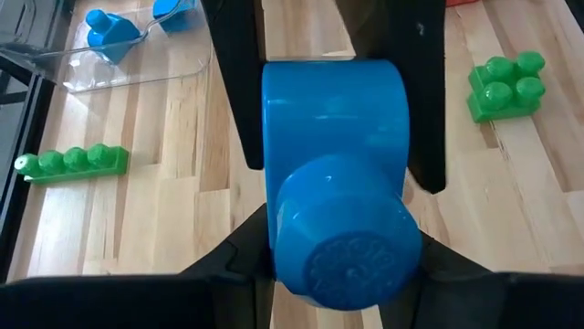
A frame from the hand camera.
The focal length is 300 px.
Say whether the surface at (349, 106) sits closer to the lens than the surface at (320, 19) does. yes
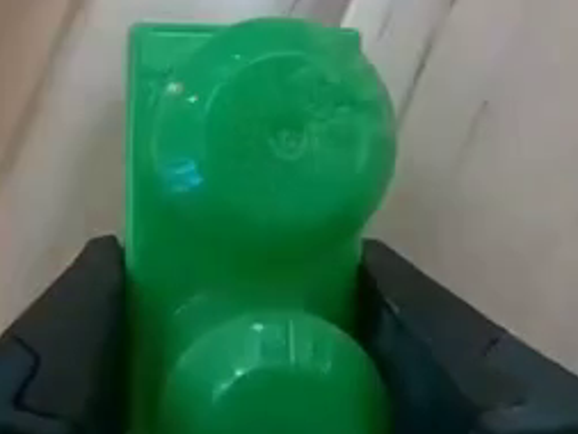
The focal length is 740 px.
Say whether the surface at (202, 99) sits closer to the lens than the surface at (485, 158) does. yes
